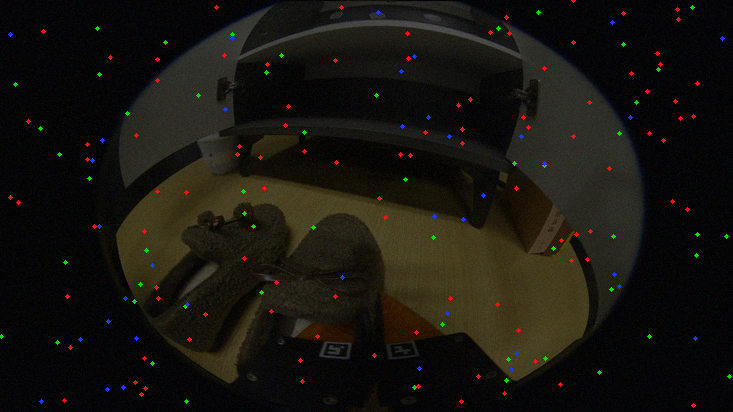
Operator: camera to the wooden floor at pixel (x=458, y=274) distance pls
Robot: 17.8 cm
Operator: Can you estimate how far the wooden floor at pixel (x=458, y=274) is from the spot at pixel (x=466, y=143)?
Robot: 17.7 cm
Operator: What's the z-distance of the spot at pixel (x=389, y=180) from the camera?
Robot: 33.5 cm
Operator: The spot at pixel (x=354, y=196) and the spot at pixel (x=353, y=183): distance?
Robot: 4.2 cm
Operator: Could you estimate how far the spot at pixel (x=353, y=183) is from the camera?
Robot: 31.5 cm
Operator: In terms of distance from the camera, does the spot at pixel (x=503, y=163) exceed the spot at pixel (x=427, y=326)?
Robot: yep
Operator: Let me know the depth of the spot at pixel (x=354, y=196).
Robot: 28.4 cm
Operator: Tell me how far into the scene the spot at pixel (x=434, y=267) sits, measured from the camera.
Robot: 18.6 cm
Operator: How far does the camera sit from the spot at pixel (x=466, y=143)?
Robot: 18.8 cm
